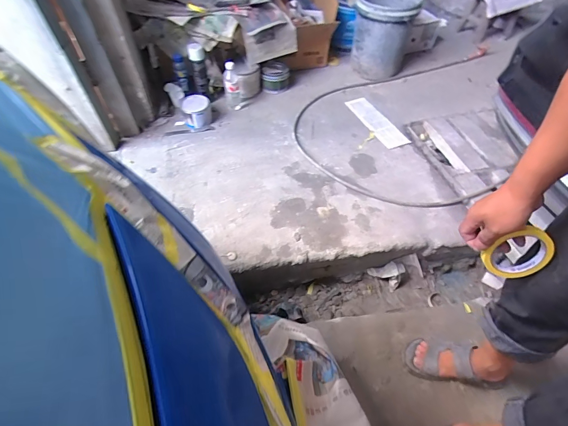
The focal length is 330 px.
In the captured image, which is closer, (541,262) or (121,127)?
(541,262)

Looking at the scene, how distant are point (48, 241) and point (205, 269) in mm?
182

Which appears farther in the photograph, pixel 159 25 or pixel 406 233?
pixel 159 25

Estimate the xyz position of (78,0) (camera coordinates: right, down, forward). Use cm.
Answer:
(-68.4, -70.7, 109.8)

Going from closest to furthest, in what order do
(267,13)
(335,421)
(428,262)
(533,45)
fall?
(335,421) → (533,45) → (428,262) → (267,13)

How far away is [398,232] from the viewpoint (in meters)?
1.238

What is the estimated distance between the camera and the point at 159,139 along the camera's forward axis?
1.589 m

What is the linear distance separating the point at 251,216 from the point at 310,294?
37.5cm

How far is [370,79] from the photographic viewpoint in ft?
6.604

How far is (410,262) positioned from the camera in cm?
127.3

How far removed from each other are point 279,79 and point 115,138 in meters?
0.946

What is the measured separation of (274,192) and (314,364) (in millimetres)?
846

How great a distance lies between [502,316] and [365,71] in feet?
5.656

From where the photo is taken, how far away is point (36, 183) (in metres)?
0.303

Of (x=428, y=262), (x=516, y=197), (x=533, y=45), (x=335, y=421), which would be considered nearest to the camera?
(x=516, y=197)

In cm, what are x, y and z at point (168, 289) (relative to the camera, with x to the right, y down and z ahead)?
(-13.1, 8.7, 37.6)

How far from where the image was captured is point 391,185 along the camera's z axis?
4.597ft

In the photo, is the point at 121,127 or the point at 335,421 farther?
the point at 121,127

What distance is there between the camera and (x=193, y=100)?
160.8 centimetres

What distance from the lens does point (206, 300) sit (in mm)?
410

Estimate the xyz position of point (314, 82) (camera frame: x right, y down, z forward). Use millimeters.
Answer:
(186, -783, 1979)

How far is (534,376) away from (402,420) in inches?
14.64

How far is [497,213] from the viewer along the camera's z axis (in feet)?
1.545
